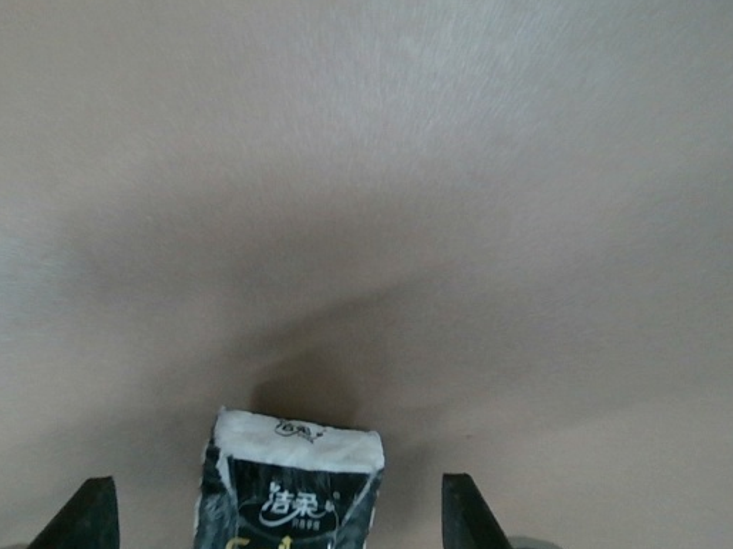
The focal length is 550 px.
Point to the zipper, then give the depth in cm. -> No zipper in view, so I can't say.
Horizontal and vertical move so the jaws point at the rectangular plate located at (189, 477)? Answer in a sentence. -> I'd need a view that shows the rectangular plate, and this one doesn't.
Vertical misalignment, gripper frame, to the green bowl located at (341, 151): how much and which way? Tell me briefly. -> I can't spot any green bowl.
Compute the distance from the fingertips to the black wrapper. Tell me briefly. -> The black wrapper is 1.9 cm away.
